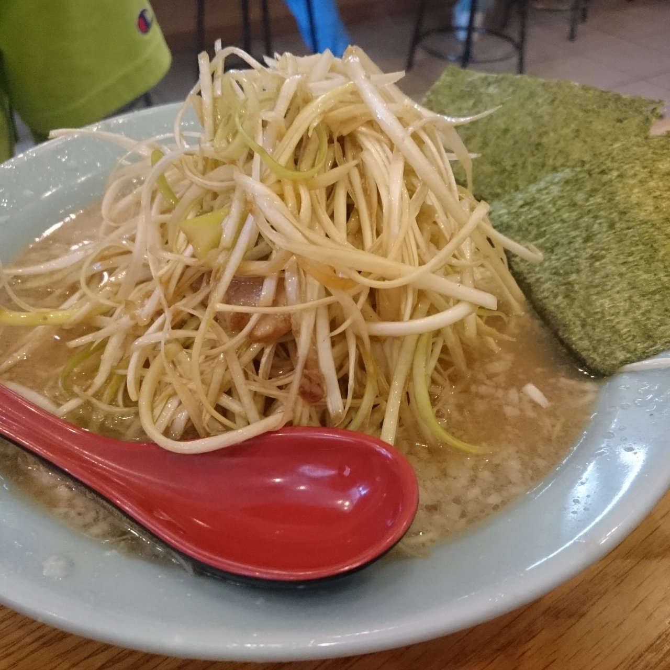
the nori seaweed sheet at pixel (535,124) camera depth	13.2 inches
